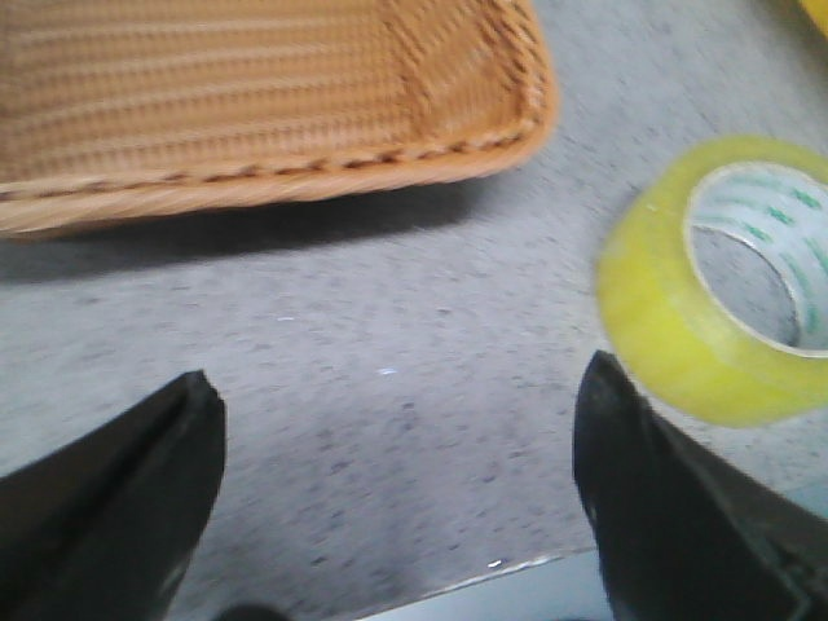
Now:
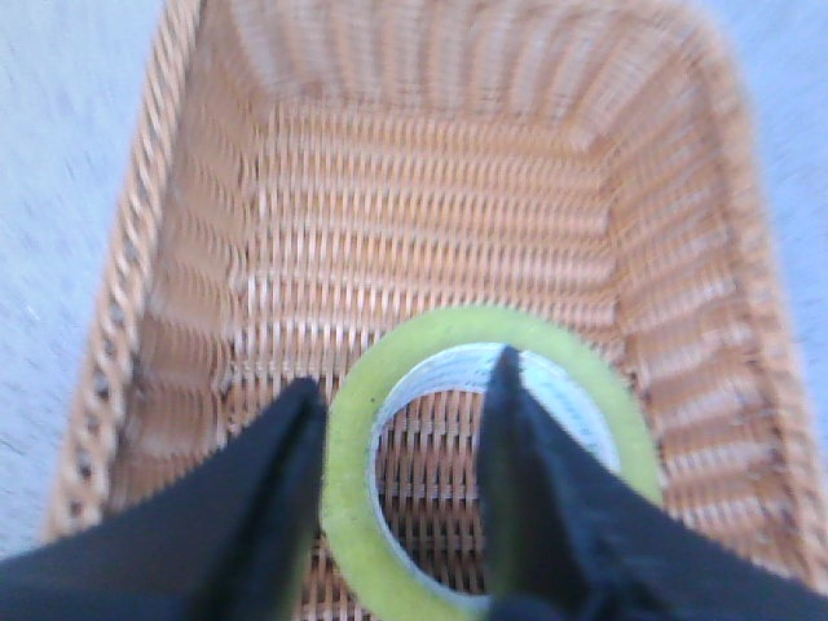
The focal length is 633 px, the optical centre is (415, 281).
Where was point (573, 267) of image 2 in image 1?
out of view
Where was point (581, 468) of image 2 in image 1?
on the gripper
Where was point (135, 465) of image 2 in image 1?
out of view
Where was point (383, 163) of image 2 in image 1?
out of view
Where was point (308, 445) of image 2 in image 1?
on the gripper
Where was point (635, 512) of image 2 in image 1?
on the gripper
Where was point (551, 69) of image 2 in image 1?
out of view
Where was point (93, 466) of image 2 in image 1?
out of view
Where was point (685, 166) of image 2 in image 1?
out of view
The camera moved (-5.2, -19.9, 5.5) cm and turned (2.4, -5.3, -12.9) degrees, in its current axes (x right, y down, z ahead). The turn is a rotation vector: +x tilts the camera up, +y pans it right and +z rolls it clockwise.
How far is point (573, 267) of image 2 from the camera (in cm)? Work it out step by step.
Same point in image 1: out of view, so can't triangulate
Estimated depth ≈ 30.2 cm
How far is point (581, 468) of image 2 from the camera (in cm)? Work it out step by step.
Same point in image 1: it moves with the camera, so can't triangulate
Estimated depth ≈ 8.6 cm
